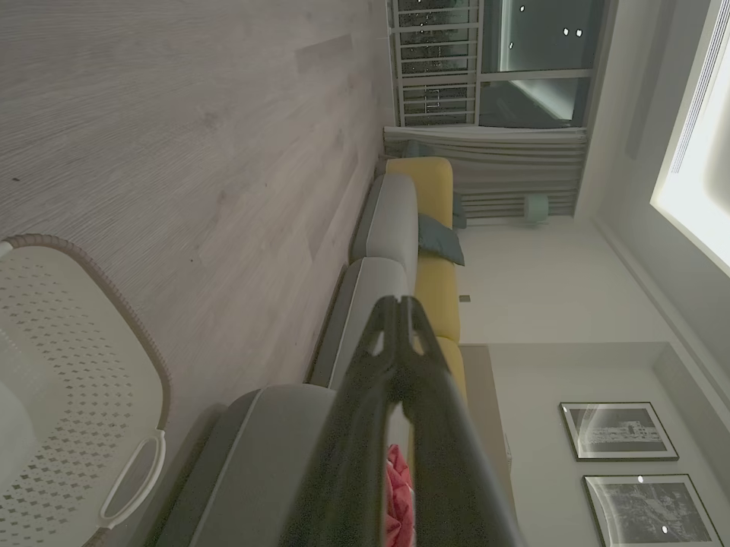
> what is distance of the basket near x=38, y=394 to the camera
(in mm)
493
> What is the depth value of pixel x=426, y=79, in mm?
3992
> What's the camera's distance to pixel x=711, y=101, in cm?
271.8
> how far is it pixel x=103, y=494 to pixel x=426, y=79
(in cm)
439.7
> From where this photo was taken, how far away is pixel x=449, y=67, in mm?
3901
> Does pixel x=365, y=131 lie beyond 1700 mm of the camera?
Yes
